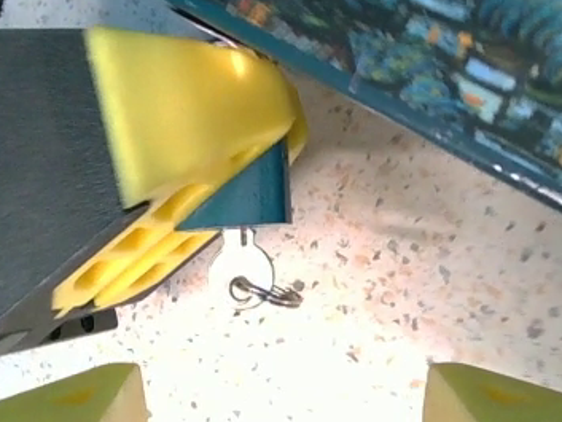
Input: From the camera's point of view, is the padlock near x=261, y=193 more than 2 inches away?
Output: Yes
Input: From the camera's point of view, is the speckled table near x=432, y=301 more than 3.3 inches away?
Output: Yes
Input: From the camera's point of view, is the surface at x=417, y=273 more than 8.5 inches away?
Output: No
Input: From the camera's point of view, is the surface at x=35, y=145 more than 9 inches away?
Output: No
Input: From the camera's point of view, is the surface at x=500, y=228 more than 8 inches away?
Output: No
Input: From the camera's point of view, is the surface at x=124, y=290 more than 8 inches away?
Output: No
